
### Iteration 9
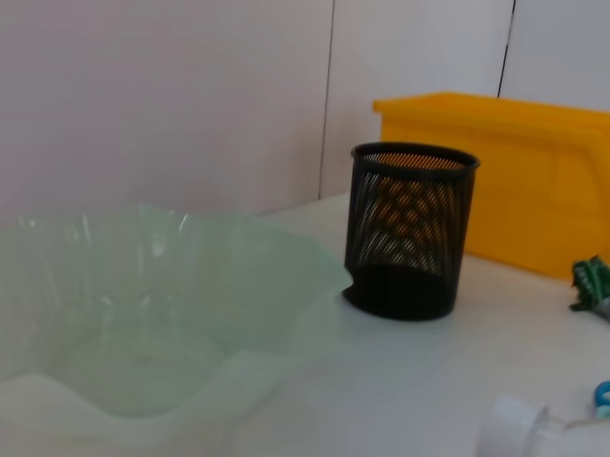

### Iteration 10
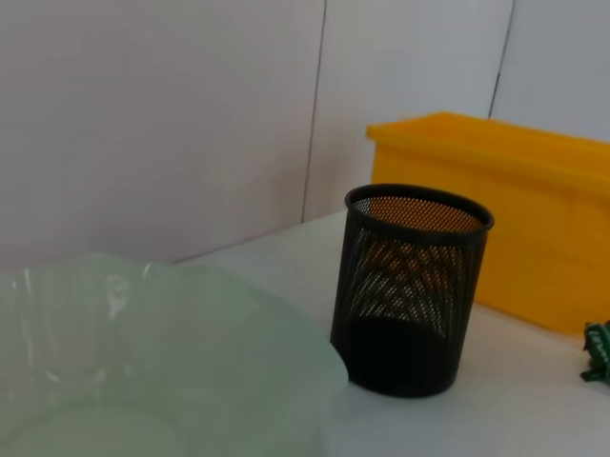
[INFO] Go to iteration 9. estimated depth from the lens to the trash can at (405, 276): 37.0 centimeters
